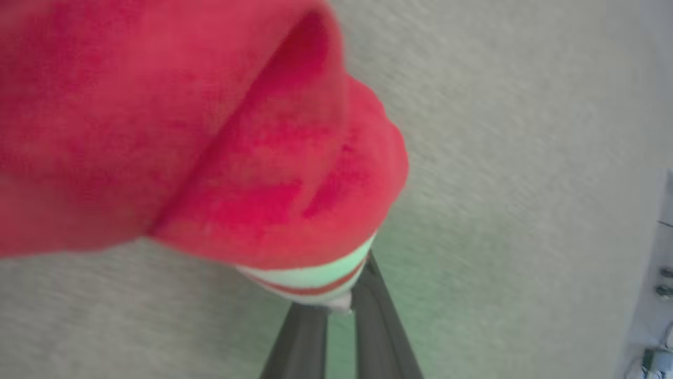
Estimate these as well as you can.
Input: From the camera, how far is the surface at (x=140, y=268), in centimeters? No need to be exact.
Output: ~10 cm
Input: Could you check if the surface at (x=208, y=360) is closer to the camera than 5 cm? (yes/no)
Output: No
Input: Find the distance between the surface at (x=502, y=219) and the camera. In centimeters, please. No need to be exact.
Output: ~15 cm
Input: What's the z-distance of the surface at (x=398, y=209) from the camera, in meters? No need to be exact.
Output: ~0.13 m
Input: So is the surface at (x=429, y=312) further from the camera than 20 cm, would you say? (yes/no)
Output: No
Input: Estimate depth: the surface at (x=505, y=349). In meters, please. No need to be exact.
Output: ~0.16 m
